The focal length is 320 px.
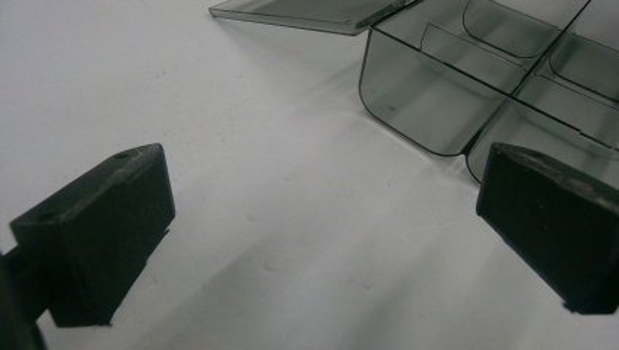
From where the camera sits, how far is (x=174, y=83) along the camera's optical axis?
17.1 centimetres

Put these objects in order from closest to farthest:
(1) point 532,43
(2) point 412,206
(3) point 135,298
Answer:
(3) point 135,298, (2) point 412,206, (1) point 532,43

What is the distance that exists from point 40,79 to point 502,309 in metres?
0.242

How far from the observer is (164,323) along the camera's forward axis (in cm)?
10.4

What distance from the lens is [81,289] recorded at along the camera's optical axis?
0.051 meters

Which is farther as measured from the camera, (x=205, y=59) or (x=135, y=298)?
(x=205, y=59)

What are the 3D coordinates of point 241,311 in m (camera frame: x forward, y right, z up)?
(0.107, -0.023, -0.046)

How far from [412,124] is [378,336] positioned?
0.104 metres

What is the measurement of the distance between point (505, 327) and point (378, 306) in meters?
0.045

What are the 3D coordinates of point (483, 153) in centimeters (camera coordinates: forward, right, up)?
(15.4, 8.5, 1.1)

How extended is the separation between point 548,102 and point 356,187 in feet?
0.450

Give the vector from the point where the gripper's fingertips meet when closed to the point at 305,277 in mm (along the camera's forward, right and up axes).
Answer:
(8, -6, -42)

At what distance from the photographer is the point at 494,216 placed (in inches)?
2.71

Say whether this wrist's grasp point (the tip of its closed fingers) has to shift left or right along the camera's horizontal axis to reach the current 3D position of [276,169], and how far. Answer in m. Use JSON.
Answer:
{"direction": "left", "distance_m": 0.020}

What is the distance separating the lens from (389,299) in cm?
11.3

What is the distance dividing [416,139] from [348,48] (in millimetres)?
81

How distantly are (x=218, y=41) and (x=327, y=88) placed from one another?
78 millimetres

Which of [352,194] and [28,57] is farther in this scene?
[28,57]

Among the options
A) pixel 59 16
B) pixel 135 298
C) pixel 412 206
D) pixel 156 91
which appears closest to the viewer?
pixel 135 298

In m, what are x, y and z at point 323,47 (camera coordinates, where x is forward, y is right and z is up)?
(0.201, 0.009, 0.082)

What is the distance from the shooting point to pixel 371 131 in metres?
0.161

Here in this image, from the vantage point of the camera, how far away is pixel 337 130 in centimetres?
16.0

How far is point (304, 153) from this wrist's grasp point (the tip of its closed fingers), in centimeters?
4.3

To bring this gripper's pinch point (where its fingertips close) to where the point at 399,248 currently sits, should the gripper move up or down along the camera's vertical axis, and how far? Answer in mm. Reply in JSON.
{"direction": "down", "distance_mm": 34}

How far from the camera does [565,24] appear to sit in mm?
246

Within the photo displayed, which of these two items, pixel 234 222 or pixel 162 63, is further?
pixel 162 63

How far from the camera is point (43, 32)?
7.53 inches
